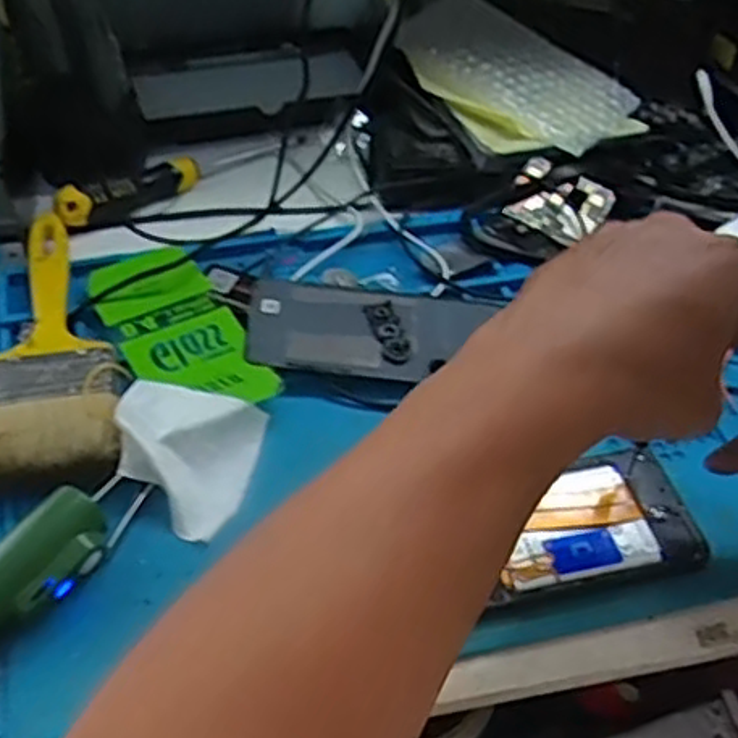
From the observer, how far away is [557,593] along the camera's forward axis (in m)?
0.447

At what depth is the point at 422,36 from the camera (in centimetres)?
69.5

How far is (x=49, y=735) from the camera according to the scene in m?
0.382

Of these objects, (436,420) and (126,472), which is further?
(126,472)

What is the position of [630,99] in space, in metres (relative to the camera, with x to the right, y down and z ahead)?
(0.192, -0.197, 0.689)

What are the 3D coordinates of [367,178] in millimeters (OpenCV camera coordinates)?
(-2, -135, 652)

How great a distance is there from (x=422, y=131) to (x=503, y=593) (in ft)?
1.191

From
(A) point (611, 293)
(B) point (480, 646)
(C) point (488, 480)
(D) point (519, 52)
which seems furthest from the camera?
(D) point (519, 52)

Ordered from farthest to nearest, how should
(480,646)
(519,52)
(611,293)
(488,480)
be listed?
(519,52), (480,646), (611,293), (488,480)

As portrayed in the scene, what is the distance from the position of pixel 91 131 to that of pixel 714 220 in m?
0.435

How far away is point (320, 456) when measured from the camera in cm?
51.0

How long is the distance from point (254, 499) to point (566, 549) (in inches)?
6.53

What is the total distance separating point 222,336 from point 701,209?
0.343 meters

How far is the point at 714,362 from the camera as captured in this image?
0.352 meters

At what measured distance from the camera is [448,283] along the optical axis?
0.591 meters

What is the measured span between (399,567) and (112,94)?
1.604ft

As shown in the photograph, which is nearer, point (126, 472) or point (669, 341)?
point (669, 341)

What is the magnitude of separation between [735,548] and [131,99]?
1.705 ft

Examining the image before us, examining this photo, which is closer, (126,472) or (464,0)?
(126,472)

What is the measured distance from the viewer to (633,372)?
1.058ft

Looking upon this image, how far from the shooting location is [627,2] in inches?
30.62

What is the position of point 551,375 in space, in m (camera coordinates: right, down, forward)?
(0.063, 0.003, 0.316)

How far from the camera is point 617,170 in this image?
0.676 meters
